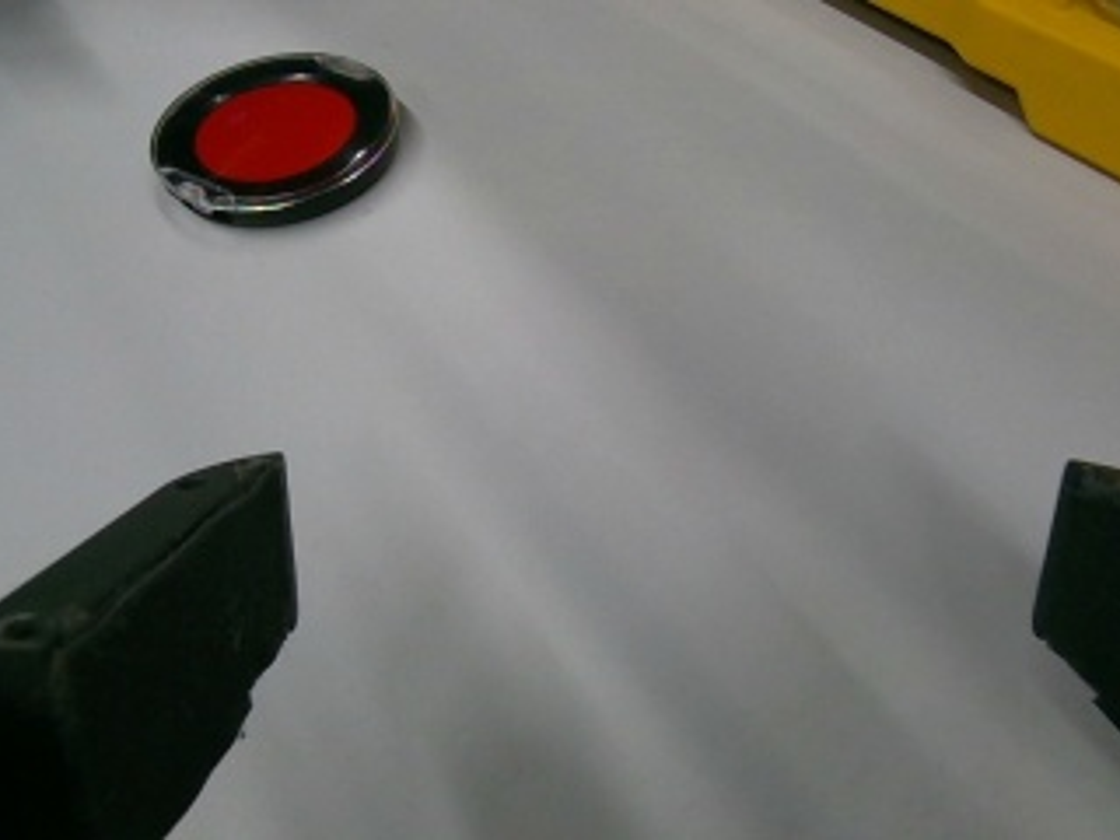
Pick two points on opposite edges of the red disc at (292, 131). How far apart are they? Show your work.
True size ≈ 4.0 cm
Opposite edges: (197, 131), (351, 131)
Size in the image = 351 - 197 = 154 px
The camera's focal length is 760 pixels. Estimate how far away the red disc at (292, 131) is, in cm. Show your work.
Depth = focal length * true size / size in the image = 760 * 4.0 / 154 = 19.7 cm
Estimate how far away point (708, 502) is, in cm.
14.0
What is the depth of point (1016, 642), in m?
0.123
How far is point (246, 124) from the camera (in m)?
0.194
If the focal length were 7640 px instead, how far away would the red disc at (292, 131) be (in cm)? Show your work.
Depth = focal length * true size / size in the image = 7640 * 4.0 / 154 = 198.4 cm
